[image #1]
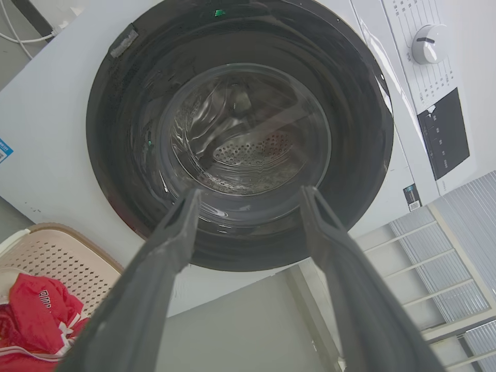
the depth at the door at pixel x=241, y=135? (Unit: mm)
Somewhere near 482 mm.
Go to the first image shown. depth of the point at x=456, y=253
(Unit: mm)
Close to 1948 mm.
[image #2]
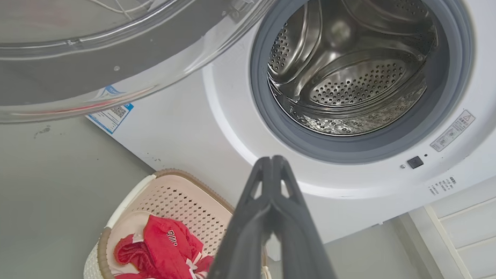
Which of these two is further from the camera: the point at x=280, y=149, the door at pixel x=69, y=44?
It would be the point at x=280, y=149.
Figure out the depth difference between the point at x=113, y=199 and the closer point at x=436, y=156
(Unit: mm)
Looks like 116 mm.
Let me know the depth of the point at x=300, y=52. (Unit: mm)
741 mm, roughly.
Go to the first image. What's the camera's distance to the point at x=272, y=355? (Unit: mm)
It's roughly 1134 mm from the lens.
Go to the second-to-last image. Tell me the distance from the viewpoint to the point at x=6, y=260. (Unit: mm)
Around 409 mm.
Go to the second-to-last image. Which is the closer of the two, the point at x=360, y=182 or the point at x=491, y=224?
Should be the point at x=360, y=182.
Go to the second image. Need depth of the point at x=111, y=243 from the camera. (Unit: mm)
I'd say 486 mm.
